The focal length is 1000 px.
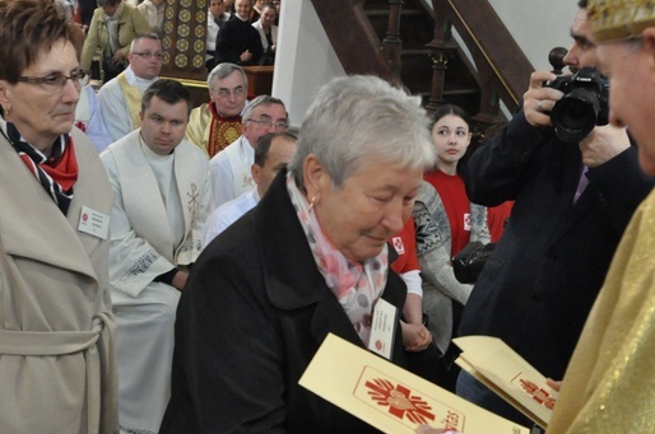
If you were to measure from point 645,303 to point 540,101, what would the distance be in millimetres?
1608

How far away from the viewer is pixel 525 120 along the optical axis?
9.12 ft

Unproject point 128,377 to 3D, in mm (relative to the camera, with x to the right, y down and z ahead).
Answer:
(-1011, 814, 5070)

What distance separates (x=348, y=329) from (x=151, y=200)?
3.16 metres

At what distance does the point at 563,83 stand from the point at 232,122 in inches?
165

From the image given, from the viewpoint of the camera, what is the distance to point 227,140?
21.8ft

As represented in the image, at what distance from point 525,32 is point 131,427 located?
441 centimetres

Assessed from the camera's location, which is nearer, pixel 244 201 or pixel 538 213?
pixel 538 213

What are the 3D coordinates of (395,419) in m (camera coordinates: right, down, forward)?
(0.11, 0.33, 1.60)

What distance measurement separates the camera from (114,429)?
263 cm

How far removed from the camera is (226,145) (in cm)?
670

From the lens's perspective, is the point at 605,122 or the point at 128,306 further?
the point at 128,306

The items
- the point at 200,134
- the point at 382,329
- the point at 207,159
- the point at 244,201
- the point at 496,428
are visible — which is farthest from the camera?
the point at 200,134

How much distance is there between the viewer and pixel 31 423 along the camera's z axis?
240 centimetres

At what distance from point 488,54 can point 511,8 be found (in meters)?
1.09

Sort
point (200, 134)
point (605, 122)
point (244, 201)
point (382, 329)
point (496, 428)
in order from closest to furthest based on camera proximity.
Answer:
1. point (496, 428)
2. point (382, 329)
3. point (605, 122)
4. point (244, 201)
5. point (200, 134)

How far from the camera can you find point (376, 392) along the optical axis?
5.42 feet

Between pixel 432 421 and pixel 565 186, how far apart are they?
1.32 meters

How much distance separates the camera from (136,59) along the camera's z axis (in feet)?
23.0

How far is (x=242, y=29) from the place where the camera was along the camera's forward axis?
1269cm

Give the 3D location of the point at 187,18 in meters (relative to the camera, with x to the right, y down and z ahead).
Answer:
(-1.44, -2.05, 10.43)

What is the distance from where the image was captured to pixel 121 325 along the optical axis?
16.4 feet

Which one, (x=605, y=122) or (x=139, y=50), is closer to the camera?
(x=605, y=122)
